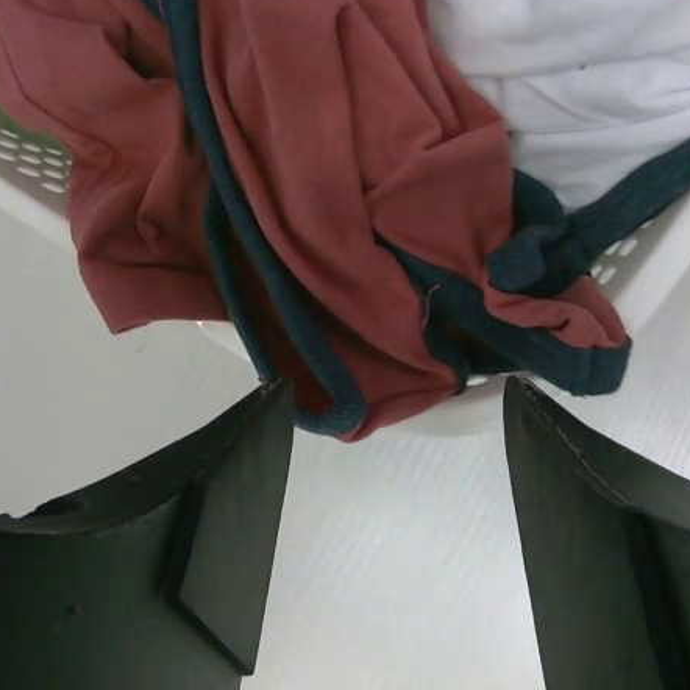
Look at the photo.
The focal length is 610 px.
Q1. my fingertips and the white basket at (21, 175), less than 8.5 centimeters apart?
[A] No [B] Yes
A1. [A] No

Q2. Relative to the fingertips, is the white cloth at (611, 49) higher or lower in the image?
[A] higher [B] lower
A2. [A] higher

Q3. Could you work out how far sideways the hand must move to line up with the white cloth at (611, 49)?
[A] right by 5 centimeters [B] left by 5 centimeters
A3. [A] right by 5 centimeters

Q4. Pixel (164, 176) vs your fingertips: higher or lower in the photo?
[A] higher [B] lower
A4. [A] higher

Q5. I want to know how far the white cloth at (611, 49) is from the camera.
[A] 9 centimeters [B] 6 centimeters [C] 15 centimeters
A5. [C] 15 centimeters

